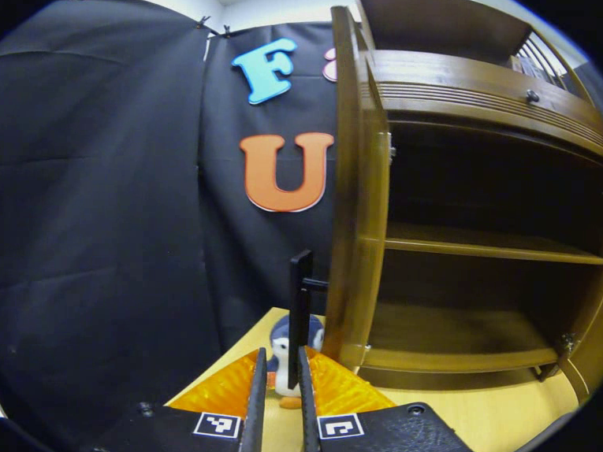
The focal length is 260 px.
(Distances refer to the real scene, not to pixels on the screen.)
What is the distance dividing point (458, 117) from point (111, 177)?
763 mm

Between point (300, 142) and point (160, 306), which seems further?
point (300, 142)

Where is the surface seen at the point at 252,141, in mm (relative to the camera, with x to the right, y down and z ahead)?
(-161, -326, 794)

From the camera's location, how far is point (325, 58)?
74.4 cm

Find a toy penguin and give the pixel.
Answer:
(284, 345)

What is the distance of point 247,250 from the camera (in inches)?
33.45

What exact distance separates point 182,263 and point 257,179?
1.281 feet

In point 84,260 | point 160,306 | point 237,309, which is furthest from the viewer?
point 237,309

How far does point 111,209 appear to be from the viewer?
52.4 centimetres

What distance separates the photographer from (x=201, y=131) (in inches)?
29.97

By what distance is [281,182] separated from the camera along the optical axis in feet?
2.669

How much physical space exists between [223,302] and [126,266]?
1.419 ft

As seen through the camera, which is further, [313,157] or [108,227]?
[313,157]

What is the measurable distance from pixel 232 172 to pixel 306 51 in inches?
24.16

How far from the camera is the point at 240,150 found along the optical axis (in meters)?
0.800

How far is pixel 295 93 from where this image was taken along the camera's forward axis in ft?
2.518

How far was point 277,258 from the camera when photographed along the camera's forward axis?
85.6cm

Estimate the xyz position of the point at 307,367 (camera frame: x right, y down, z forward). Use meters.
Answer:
(0.004, 0.079, 0.106)
